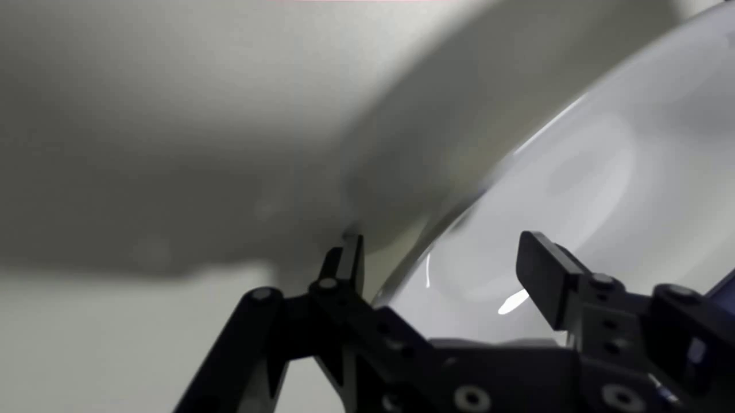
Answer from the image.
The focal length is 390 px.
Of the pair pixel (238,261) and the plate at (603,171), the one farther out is the plate at (603,171).
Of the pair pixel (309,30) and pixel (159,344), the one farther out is pixel (159,344).
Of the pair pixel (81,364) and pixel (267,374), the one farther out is pixel (81,364).
